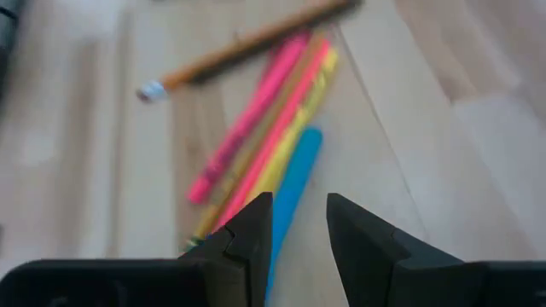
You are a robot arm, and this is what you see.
sensor-to-blue marker @ <292, 189> distance:
14.6 centimeters
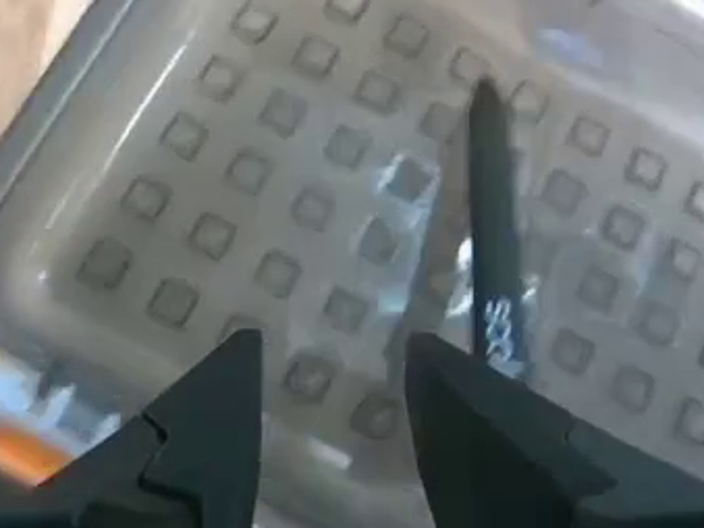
sensor-to-thin black pen distance:
15.2 centimeters
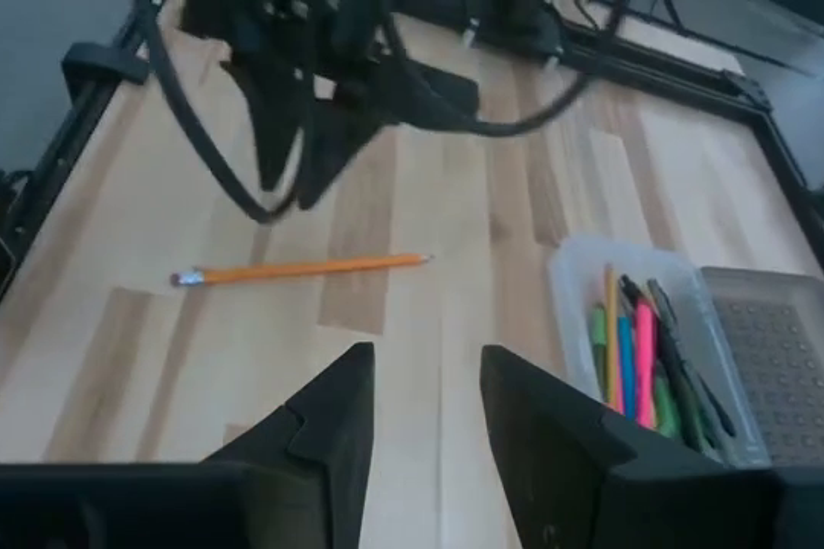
sensor-to-pencil @ <298, 270> distance:
34.7 centimeters
